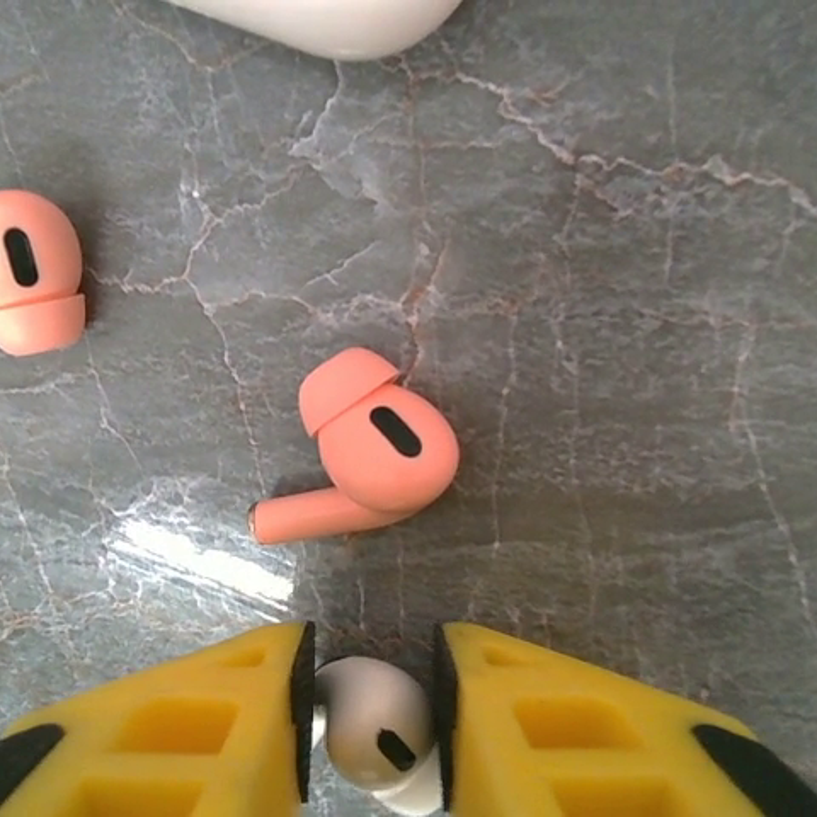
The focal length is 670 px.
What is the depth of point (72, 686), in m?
0.113
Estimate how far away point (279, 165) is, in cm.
8.5
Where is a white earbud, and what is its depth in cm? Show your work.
Pixel: (373, 714)
Opposite edges: (326, 743), (431, 732)
Size in pixels = sqrt((431 - 326)^2 + (743 - 732)^2) = 106 px
True size ≈ 1.4 cm
Depth = focal length * true size / size in pixels = 670 * 1.4 / 106 = 8.8 cm
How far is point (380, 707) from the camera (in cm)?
8.4
